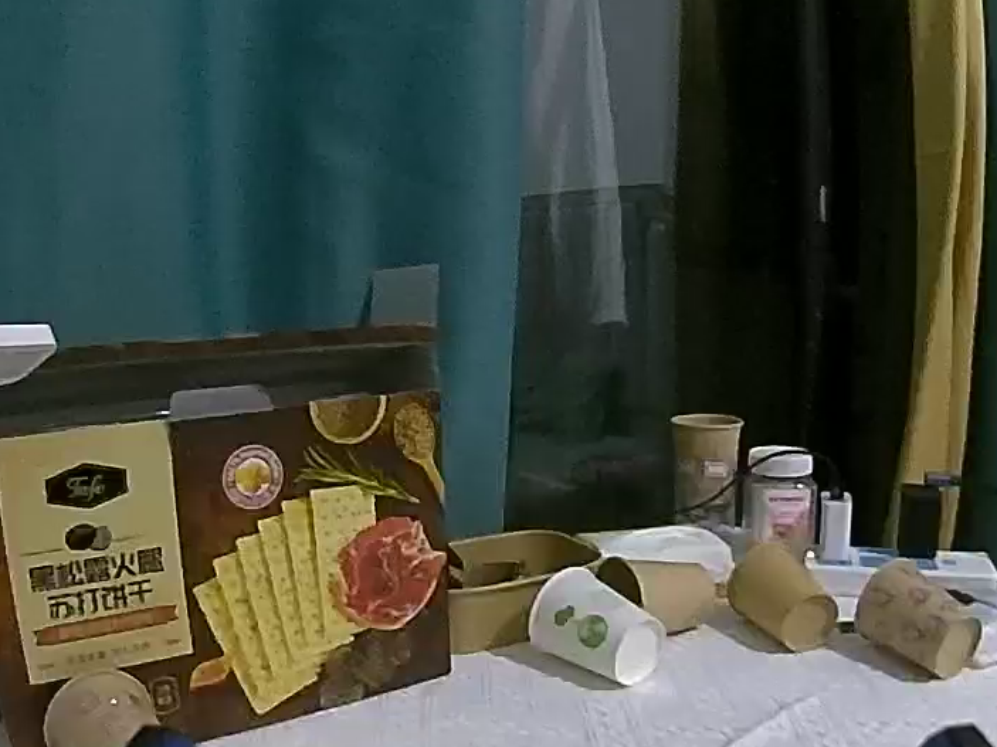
If someone assumed the cracker box @ <221, 523> was exactly as large as the white cup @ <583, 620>, would they overestimate or underestimate the size of the cracker box @ <221, 523>? -> underestimate
A slot cut to match the width of the cracker box @ <221, 523> is used for the white cup. Is the slot too wide or too narrow for it? -> too wide
